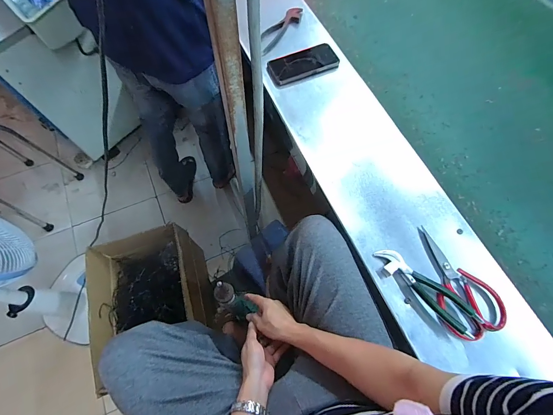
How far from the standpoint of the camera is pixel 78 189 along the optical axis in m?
1.47

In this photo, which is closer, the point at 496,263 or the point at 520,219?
the point at 496,263

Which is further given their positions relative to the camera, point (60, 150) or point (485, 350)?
point (60, 150)

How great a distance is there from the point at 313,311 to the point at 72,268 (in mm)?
1285

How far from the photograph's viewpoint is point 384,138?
65.3 cm

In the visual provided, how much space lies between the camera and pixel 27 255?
0.73 metres

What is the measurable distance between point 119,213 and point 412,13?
142.3cm

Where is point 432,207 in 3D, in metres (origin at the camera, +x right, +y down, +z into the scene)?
(0.315, 0.000, 0.590)

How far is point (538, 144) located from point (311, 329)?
2.328 ft

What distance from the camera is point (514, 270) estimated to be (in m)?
0.57

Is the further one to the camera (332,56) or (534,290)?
(332,56)

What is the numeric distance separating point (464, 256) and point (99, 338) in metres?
1.01

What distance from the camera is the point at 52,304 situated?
40.99 inches

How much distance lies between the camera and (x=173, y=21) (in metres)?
0.60

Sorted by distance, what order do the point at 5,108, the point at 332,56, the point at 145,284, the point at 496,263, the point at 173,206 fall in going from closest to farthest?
the point at 496,263 < the point at 332,56 < the point at 145,284 < the point at 173,206 < the point at 5,108

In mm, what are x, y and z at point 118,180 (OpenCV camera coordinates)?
(-797, -136, 1466)

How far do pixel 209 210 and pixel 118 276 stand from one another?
19.45 inches

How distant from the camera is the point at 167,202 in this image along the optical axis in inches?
57.37

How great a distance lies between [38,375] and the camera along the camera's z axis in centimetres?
117.2

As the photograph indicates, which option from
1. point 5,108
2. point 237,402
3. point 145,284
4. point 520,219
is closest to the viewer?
point 237,402

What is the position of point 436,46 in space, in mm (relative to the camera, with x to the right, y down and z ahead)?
(441, -442, 801)

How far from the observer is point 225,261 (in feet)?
4.37

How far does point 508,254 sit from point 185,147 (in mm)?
1456
